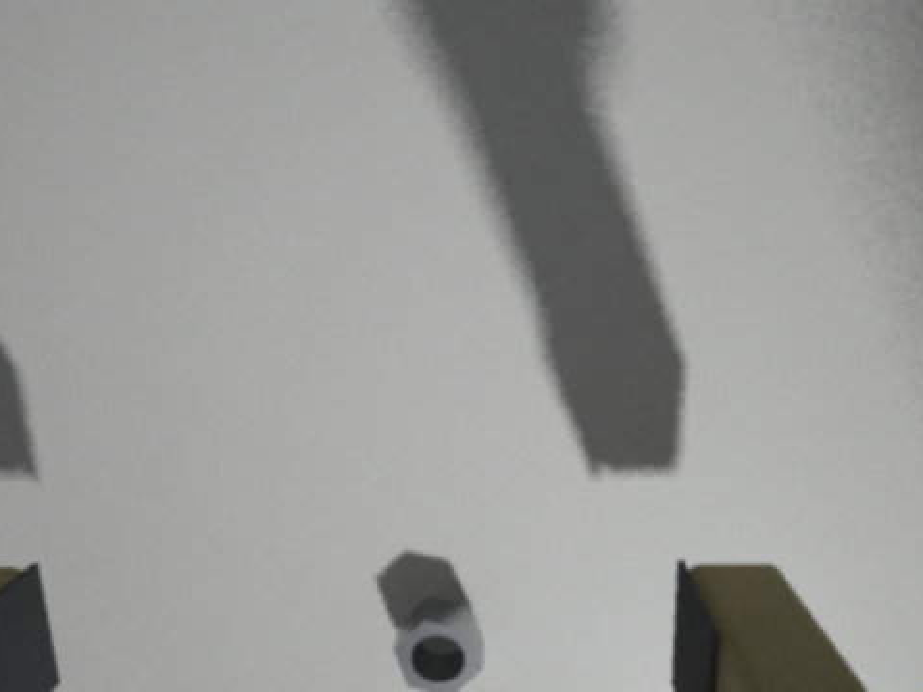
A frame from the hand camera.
How big is the sideways gap from the hand to the nut, and which way? A rough figure will do.

Right: 8 millimeters.

I'm aiming for the surface at <720, 525>: left or right from here?

Right.

How far in front of the end effector tip, along its axis, is the nut? A rough figure will do.

Around 16 millimeters.

How far do the arm's fingertips sit from the surface at <868, 610>? A rough figure will do.

Around 83 millimeters.

What's the remaining forward stroke to the surface at <720, 525>? A rough figure will do.

Around 18 millimeters.

